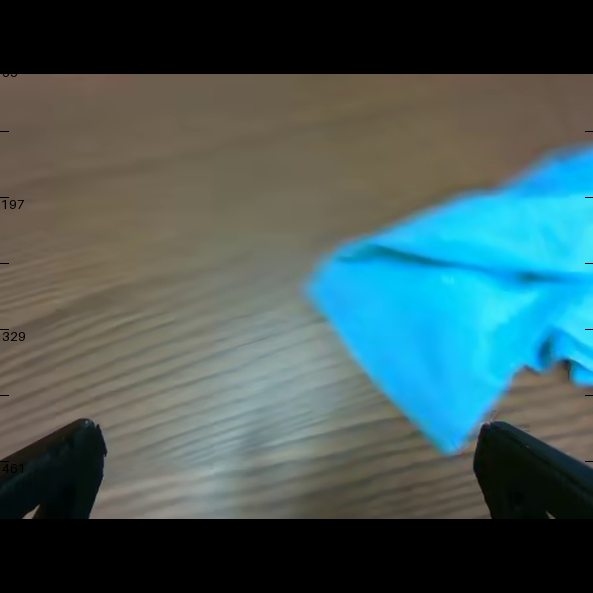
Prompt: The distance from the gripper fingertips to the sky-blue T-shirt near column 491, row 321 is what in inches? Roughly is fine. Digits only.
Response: 7

